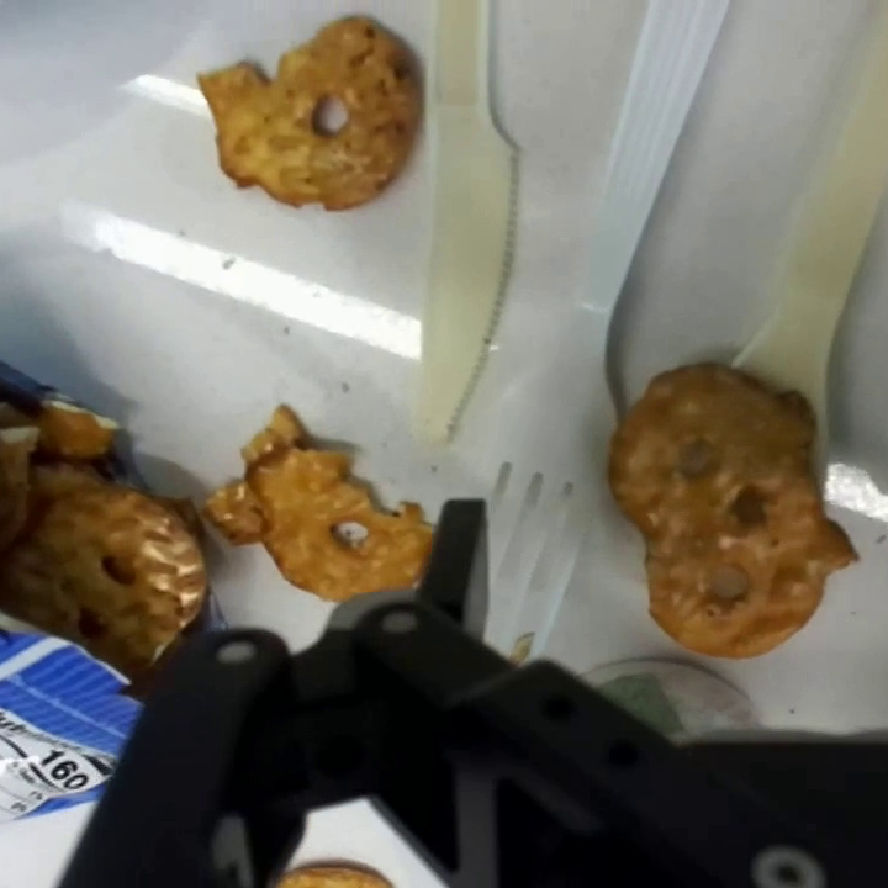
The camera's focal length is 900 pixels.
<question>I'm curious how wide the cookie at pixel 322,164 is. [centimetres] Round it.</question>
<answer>4 cm</answer>
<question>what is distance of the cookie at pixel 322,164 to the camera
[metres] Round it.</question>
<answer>0.17 m</answer>
